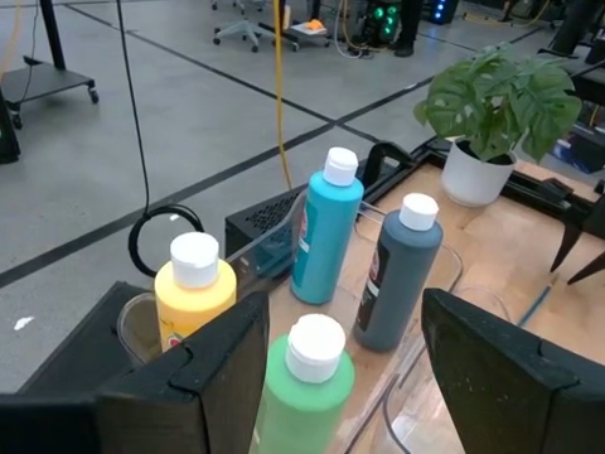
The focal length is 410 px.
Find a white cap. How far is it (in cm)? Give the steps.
Position in the image: (316, 336)
Opposite edges: (306, 381), (323, 316)
Size in the image = sqrt((323 - 306)^2 + (381 - 316)^2) = 67 px
Real size: about 3.3 cm
Distance = focal length * real size / size in the image = 410 * 3.3 / 67 = 20.2 cm
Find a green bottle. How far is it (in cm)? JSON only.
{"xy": [310, 367], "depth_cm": 19.7}
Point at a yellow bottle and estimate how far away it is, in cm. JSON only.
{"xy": [195, 279], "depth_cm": 23.7}
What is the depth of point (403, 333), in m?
0.40
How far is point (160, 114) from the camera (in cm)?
263.8
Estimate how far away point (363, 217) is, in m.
0.58
